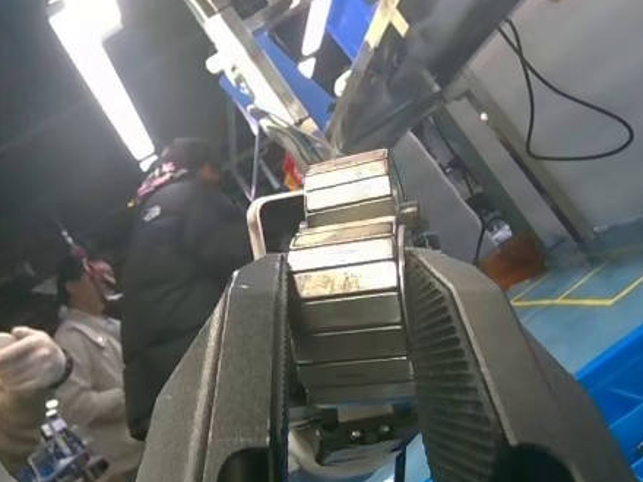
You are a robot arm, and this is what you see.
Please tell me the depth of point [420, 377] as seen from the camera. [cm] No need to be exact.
Roughly 9 cm
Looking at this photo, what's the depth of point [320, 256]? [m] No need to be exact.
Roughly 0.11 m
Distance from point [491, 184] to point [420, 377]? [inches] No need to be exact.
Roughly 43 in
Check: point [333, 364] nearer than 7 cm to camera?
No
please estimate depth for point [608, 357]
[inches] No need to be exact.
Roughly 19 in
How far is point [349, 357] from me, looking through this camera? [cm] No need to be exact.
Roughly 10 cm
